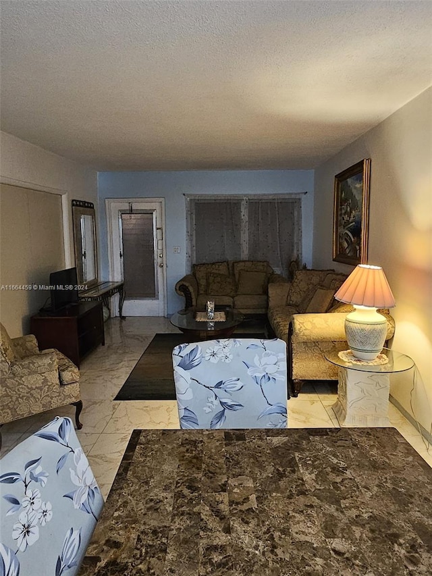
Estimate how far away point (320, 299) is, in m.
4.47
